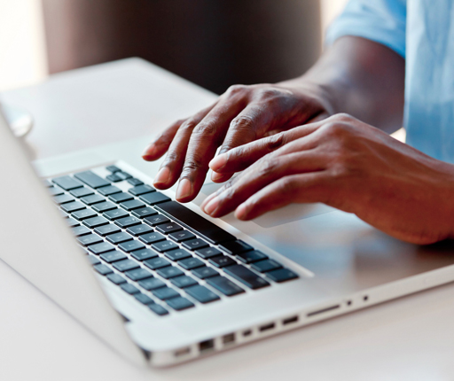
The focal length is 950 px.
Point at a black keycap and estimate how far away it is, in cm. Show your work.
Pixel: (195, 222)
Endpoints: (159, 204), (232, 240)
Size in pixels = sqrt((232 - 159)**2 + (240 - 204)**2) = 81 px
Physical size ~ 6.9 cm
Depth = focal length * physical size / size in pixels = 950 * 6.9 / 81 = 80.9 cm
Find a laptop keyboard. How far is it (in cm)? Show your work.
Pixel: (158, 244)
Endpoints: (44, 182), (296, 277)
Size in pixels = sqrt((296 - 44)**2 + (277 - 182)**2) = 269 px
Physical size ~ 21.5 cm
Depth = focal length * physical size / size in pixels = 950 * 21.5 / 269 = 75.9 cm
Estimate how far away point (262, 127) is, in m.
0.94
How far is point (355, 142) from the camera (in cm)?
77.3
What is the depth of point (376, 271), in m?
0.72
